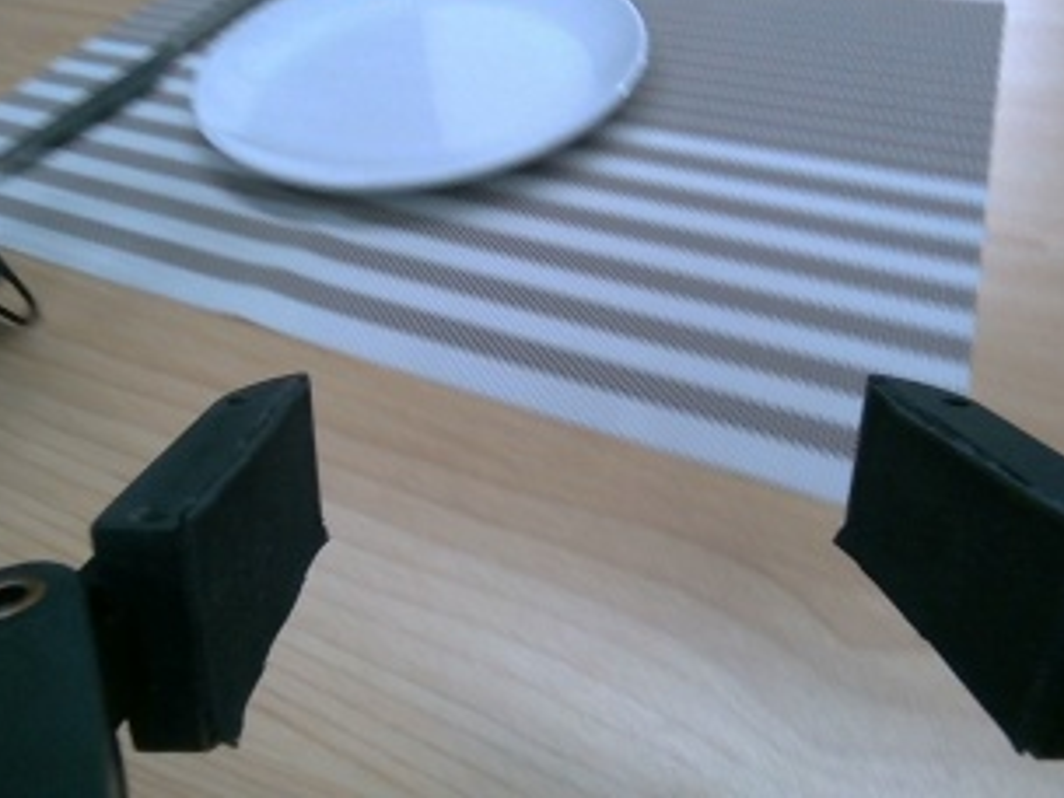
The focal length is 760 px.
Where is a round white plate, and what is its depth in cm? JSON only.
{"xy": [418, 71], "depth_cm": 35.2}
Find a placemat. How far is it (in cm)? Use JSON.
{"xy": [663, 285], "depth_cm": 25.5}
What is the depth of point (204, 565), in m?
0.067
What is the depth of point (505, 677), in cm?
17.9
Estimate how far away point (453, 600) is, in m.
0.192
